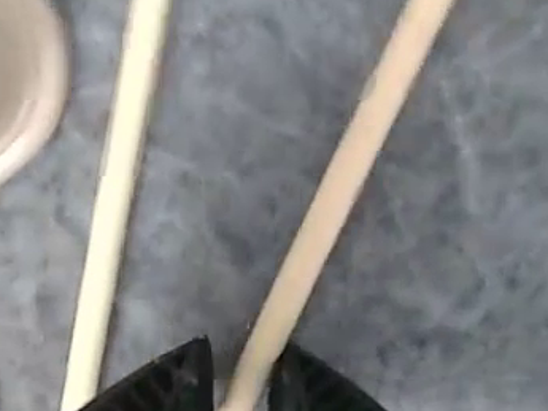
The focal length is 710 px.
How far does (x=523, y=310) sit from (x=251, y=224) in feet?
0.149

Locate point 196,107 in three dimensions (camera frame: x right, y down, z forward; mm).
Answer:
(-13, -16, 118)

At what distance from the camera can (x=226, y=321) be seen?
120 mm

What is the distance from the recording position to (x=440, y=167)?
112 millimetres

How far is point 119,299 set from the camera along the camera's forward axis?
123mm

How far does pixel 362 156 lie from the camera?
113 millimetres

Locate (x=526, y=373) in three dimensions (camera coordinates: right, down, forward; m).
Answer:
(0.040, 0.027, 0.113)

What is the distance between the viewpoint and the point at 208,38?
4.57 inches

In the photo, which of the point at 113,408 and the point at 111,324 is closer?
the point at 113,408

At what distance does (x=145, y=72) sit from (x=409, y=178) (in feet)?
0.148

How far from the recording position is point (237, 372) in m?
0.120

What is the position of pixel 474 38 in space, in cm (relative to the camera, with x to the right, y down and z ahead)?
(3.0, -2.5, 11.0)

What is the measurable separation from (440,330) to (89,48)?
0.241 ft

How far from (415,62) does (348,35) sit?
0.011 metres

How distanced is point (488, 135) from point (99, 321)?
7.1 centimetres

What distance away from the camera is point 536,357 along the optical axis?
11.3 cm

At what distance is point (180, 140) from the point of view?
118 mm

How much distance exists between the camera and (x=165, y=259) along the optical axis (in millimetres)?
121
